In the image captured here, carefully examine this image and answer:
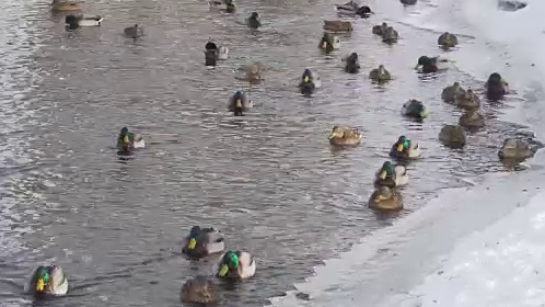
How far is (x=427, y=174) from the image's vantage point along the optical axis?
17.8 meters

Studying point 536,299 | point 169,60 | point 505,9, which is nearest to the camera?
point 536,299

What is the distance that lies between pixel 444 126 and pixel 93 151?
684 centimetres

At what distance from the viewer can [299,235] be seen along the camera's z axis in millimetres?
14492

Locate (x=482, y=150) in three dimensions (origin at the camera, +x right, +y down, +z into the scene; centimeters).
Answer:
(395, -5, 1925)

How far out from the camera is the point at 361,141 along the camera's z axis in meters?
19.4

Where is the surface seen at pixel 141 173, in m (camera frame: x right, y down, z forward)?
(-2.16, 0.33, 16.92)

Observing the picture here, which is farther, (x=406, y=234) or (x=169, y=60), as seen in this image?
(x=169, y=60)

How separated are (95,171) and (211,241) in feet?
13.0

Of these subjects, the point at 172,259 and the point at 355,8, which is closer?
the point at 172,259

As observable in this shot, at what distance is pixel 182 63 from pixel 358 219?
1082cm

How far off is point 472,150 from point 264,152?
13.2 ft

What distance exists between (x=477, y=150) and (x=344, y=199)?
4164 millimetres

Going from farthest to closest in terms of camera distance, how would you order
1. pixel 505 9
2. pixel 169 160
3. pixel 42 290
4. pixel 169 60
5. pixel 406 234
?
pixel 505 9, pixel 169 60, pixel 169 160, pixel 406 234, pixel 42 290

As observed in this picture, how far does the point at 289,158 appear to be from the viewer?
18076 mm

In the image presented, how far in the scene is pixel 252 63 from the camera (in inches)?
999

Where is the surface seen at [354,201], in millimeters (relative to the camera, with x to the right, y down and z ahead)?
(1287, 751, 16148)

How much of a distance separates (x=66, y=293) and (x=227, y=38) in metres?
17.0

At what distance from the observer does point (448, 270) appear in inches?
455

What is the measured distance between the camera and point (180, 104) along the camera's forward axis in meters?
21.2

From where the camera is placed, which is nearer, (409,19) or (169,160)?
(169,160)

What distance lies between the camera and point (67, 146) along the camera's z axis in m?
18.1

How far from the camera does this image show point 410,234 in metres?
14.7
